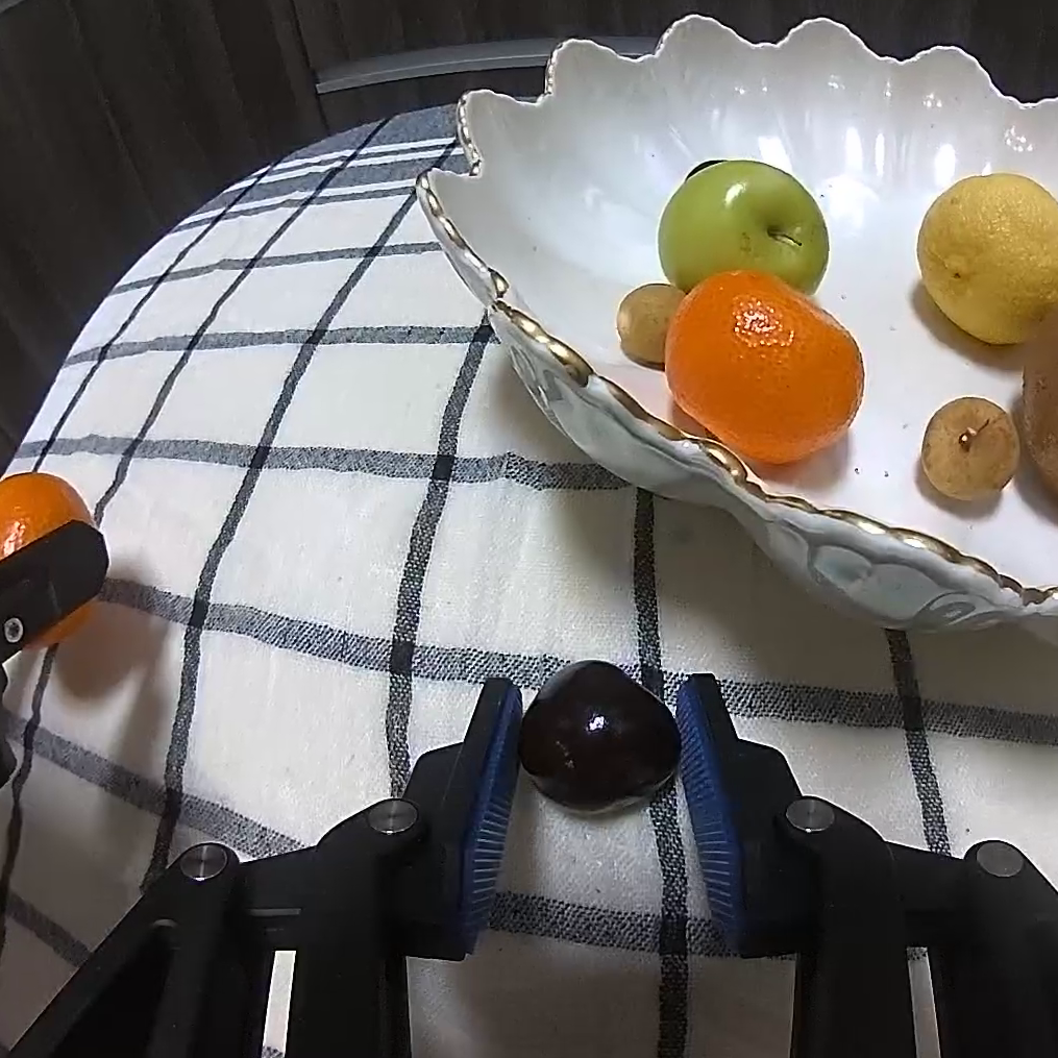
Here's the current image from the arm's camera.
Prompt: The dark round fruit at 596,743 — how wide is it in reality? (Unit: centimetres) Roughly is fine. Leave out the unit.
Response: 3

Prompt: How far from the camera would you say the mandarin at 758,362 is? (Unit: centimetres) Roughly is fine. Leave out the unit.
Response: 13

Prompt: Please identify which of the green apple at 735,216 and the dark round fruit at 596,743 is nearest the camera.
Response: dark round fruit

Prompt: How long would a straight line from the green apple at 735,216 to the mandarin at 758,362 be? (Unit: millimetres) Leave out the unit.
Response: 52

